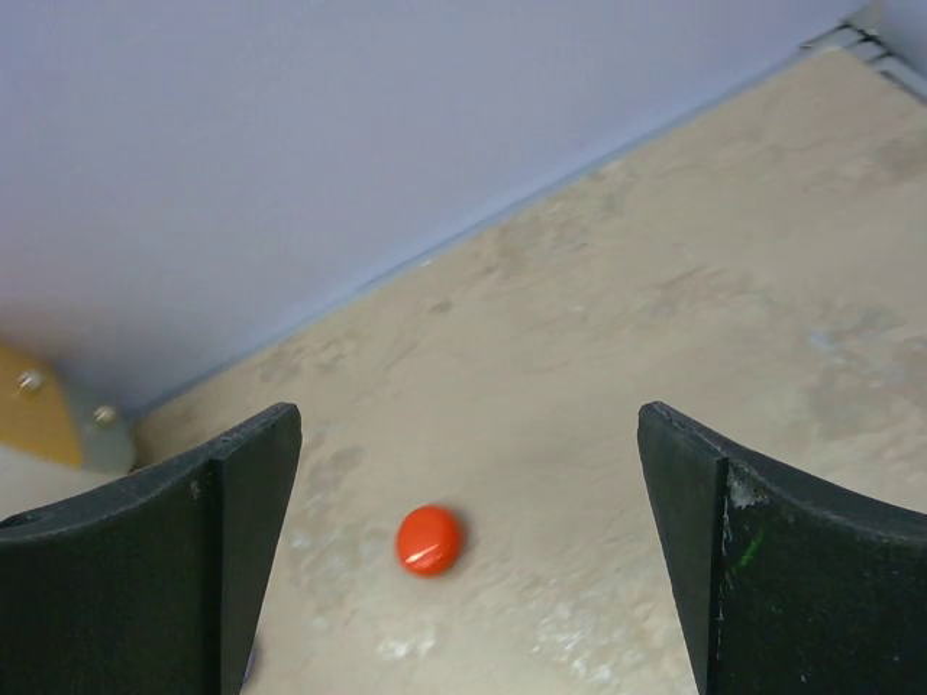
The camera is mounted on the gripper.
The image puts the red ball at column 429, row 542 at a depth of 15.2 in.
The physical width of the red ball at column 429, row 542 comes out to 1.8 in.
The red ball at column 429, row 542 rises 1.0 in from the floor.
